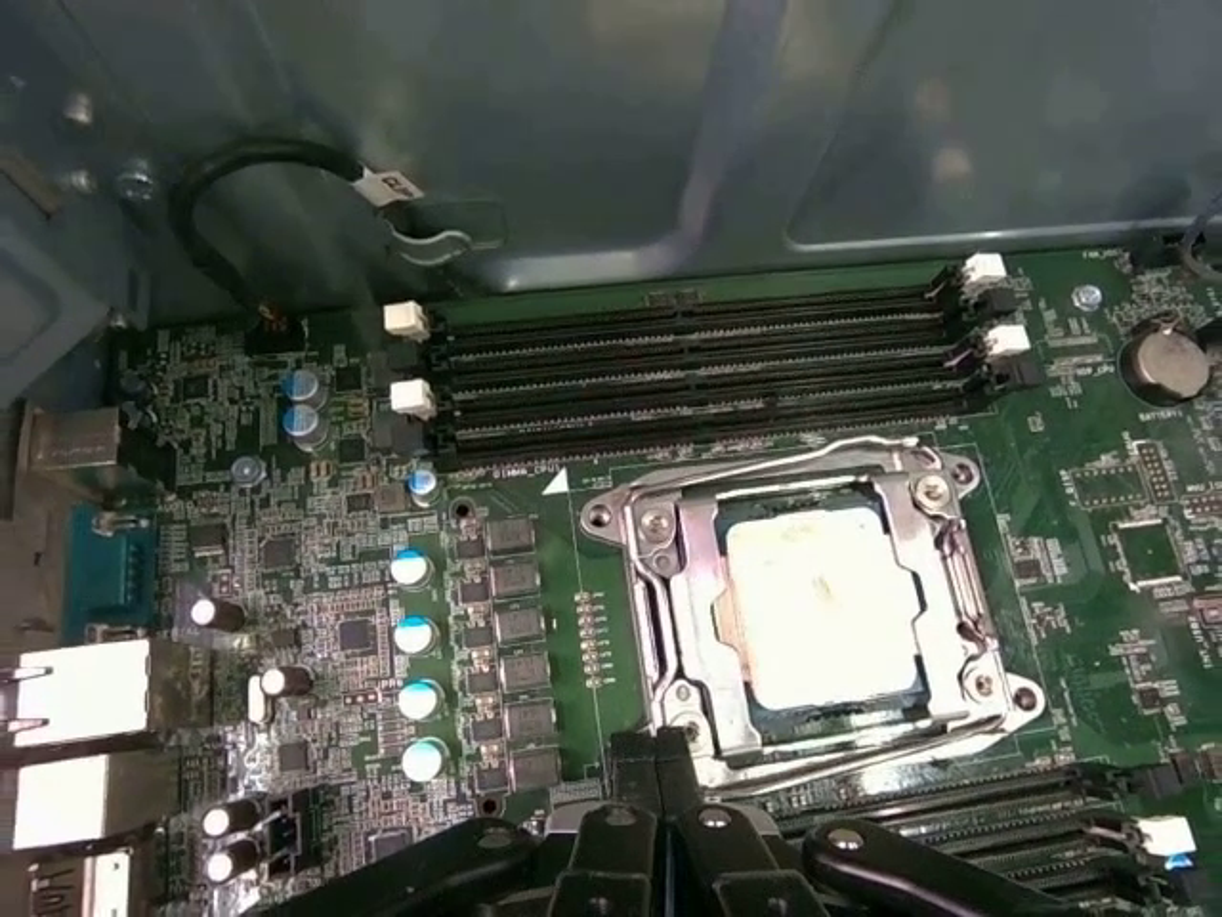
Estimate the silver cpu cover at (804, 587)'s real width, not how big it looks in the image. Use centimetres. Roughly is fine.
8
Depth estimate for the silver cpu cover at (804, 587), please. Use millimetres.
174
